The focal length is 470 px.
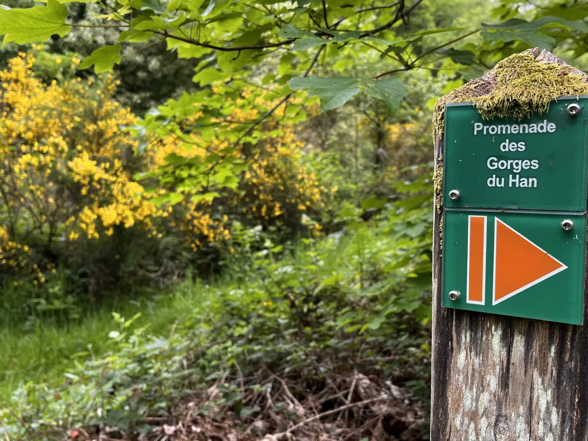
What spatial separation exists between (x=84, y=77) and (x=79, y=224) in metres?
5.00

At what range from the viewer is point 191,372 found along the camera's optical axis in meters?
3.05

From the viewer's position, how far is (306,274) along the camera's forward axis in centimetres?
375

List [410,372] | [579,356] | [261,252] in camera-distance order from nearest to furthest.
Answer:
[579,356] < [410,372] < [261,252]

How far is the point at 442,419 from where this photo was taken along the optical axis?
99 cm

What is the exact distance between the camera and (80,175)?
203 inches

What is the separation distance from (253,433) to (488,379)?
6.23ft

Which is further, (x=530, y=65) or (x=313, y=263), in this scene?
(x=313, y=263)

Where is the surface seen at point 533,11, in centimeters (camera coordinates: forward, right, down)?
(270, 140, -123)

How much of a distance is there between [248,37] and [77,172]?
421 centimetres

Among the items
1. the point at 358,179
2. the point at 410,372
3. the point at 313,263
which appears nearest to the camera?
the point at 410,372

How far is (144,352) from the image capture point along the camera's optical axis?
3189 mm

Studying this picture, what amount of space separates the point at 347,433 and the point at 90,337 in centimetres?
291

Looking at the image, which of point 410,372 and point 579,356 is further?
point 410,372

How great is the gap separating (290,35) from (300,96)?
1.38 metres

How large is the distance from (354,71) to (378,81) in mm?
7727

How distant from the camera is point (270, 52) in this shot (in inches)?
71.7

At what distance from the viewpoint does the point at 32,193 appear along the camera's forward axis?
532cm

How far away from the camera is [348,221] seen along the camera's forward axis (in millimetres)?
4607

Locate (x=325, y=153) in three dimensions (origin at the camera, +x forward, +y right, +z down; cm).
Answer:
(835, 57, -120)

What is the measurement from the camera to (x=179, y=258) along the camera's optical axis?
6.21m

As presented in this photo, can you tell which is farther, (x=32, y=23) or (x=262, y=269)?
(x=262, y=269)

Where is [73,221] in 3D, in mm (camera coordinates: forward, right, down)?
(5388, -2507, 9)
